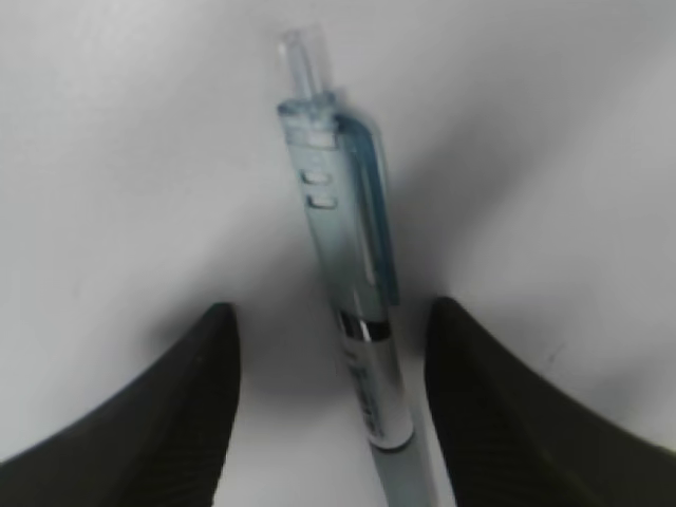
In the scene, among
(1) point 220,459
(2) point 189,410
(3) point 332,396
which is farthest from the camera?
(3) point 332,396

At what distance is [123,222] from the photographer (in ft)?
0.336

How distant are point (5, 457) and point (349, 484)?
0.088 meters

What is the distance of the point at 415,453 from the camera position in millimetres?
127

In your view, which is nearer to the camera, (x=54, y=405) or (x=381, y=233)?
(x=381, y=233)

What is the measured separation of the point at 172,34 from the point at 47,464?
2.61 inches

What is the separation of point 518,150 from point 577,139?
0.036 ft

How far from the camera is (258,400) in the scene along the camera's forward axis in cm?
12.5

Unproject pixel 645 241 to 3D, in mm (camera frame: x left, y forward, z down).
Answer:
(-64, 109, 2)

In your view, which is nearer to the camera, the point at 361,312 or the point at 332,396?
the point at 361,312

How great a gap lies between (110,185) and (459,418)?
0.079 m

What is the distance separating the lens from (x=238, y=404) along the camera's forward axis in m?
0.118

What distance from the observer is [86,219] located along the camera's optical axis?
102 millimetres

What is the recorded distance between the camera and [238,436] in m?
0.131

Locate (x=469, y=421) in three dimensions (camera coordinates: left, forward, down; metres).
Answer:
(-0.023, 0.092, 0.033)

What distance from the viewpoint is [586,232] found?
0.108 meters

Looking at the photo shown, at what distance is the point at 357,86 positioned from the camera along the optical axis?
9.2 cm

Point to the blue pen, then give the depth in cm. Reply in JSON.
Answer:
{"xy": [343, 243], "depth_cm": 9.8}
